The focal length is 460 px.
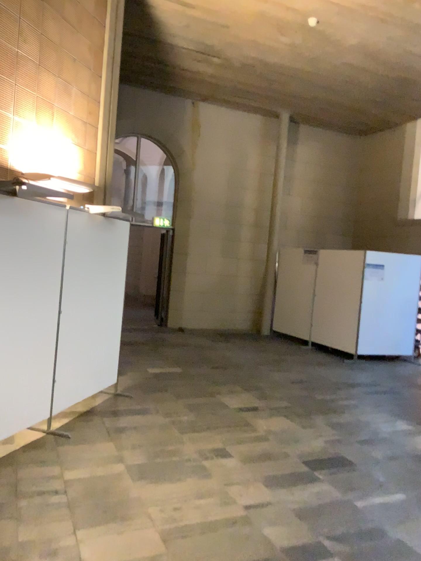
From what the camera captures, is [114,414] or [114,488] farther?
[114,414]

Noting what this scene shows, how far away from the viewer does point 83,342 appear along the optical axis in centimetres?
437

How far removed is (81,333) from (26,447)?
42.5 inches

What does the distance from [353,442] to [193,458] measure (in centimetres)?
161

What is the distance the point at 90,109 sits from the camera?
456 centimetres

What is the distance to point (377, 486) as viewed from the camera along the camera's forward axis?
3531 mm

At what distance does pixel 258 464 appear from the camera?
12.2 feet

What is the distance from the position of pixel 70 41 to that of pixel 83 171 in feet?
3.72

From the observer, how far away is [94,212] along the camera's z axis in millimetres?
4293

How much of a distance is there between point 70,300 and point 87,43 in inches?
97.1

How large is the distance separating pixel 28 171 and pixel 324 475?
11.1 feet

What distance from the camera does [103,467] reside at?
137 inches

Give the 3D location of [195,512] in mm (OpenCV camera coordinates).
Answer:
(-92, 1510, 2936)

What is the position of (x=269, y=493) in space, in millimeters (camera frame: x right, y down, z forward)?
(424, 1546, 3275)

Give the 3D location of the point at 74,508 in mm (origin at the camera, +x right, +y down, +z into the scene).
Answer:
(-838, 1453, 2877)

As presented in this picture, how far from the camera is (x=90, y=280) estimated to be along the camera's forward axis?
4.39m

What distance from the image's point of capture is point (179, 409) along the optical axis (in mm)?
4863

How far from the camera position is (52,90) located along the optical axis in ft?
13.0

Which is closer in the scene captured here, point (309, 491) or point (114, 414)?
point (309, 491)

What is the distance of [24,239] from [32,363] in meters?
0.99
